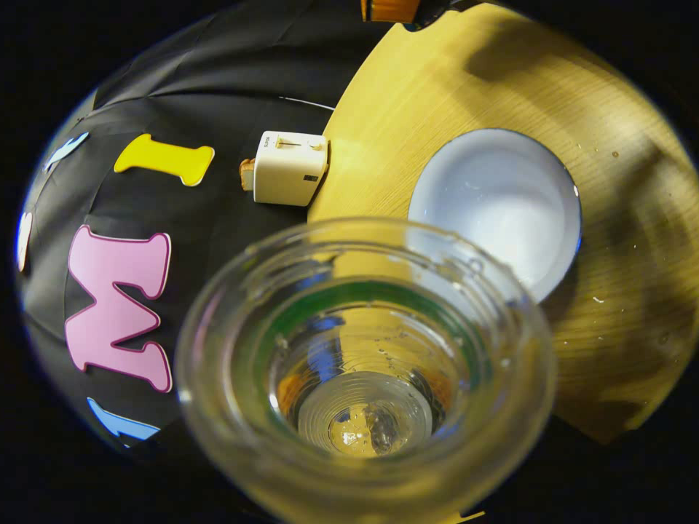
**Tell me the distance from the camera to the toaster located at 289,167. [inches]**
about 18.7 inches

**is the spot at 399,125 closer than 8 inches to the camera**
no

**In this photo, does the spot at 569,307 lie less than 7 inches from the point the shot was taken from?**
yes

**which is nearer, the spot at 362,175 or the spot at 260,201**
the spot at 362,175

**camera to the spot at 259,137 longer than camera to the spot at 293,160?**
yes

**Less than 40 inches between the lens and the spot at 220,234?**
yes

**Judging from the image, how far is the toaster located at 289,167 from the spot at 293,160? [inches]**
about 0.8 inches

